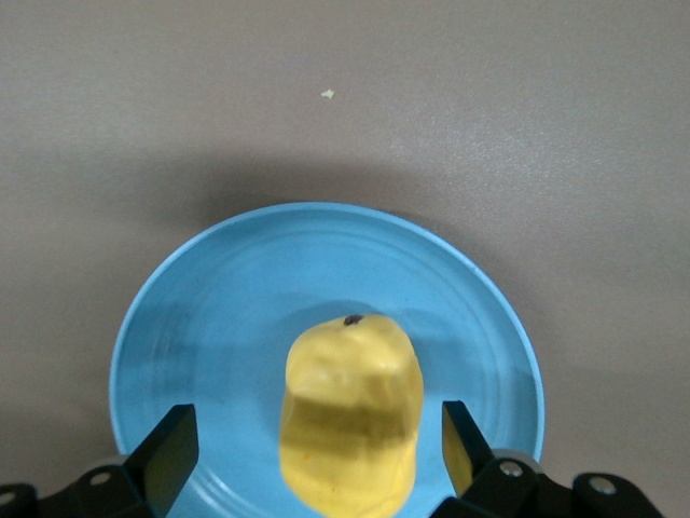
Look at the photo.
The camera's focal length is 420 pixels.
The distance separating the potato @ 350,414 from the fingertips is 1.6 centimetres.
